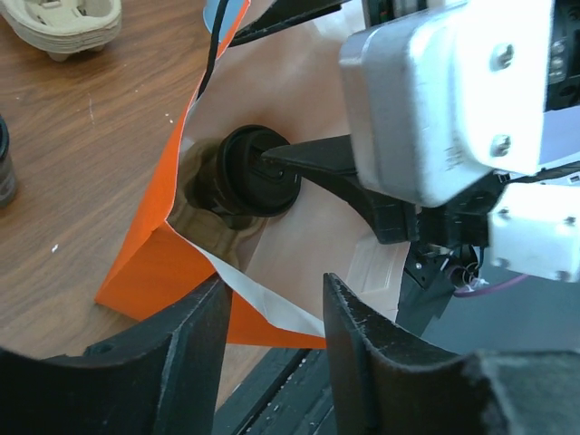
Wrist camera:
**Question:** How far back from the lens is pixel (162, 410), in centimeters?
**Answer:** 7.0

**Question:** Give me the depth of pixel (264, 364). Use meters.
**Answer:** 0.391

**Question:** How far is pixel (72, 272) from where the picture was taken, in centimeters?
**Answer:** 33.8

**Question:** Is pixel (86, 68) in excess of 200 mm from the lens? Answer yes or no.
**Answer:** Yes.

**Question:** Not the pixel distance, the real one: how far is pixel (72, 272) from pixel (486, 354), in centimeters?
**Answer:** 38.7

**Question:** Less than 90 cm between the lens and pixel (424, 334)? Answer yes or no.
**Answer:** Yes.

